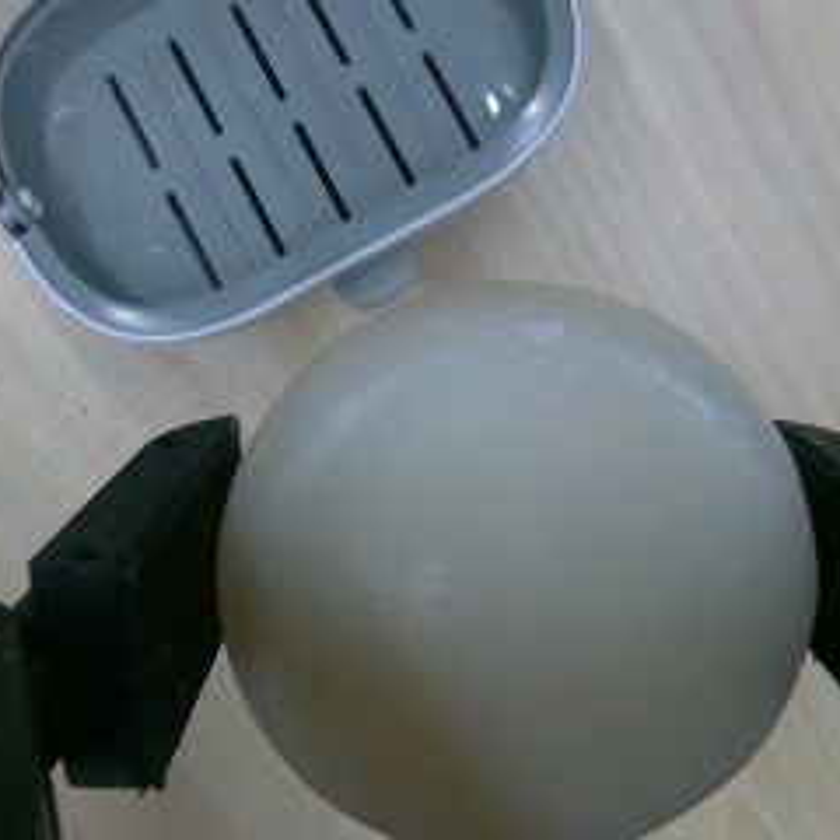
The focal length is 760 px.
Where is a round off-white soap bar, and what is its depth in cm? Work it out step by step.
Location: (523, 575)
Edges: (222, 561), (813, 561)
Size in pixels = 813 - 222 = 591 px
True size: about 6.4 cm
Distance = focal length * true size / size in pixels = 760 * 6.4 / 591 = 8.2 cm
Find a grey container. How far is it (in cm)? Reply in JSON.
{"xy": [222, 148], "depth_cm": 18.3}
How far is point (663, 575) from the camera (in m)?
0.077
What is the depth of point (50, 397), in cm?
21.2
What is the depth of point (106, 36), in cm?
17.5
